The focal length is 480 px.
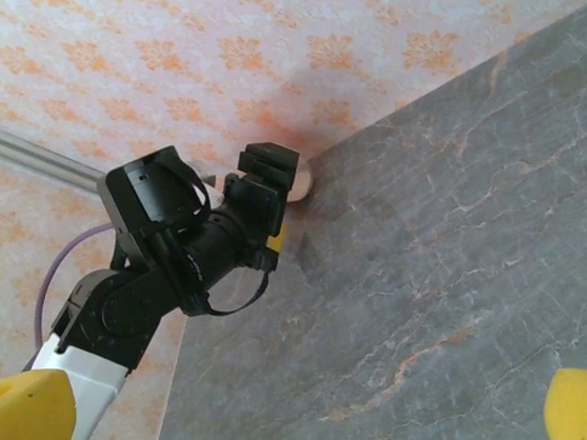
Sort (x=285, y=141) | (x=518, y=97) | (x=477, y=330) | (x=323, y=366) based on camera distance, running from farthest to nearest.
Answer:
1. (x=285, y=141)
2. (x=323, y=366)
3. (x=518, y=97)
4. (x=477, y=330)

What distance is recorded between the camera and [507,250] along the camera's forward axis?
1.109 feet

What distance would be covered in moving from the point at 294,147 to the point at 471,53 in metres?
0.260

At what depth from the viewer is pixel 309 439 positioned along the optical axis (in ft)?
1.421

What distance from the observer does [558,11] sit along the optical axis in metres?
0.374

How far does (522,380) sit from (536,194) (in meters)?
0.130

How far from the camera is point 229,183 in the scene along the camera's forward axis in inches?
18.35

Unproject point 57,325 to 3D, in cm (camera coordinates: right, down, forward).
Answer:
(-18.0, 8.1, 36.7)

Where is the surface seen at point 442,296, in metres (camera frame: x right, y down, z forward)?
(0.117, 0.060, 0.371)

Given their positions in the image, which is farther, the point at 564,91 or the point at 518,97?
the point at 518,97

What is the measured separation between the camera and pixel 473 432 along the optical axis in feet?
1.018

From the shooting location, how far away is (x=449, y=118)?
0.438 m

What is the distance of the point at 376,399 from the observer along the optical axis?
387 millimetres

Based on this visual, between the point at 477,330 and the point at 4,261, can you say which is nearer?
the point at 477,330

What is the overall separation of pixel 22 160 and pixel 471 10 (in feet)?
2.199

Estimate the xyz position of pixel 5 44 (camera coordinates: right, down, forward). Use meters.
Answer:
(-0.326, -0.199, 0.539)

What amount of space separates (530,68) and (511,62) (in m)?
0.024

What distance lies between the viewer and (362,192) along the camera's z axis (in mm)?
506

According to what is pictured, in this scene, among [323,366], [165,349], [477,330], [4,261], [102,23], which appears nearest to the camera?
[477,330]

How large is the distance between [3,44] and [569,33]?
1.894 ft

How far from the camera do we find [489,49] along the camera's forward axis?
421 millimetres

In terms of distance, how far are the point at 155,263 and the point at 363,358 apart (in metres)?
0.195

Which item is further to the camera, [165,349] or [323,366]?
[165,349]
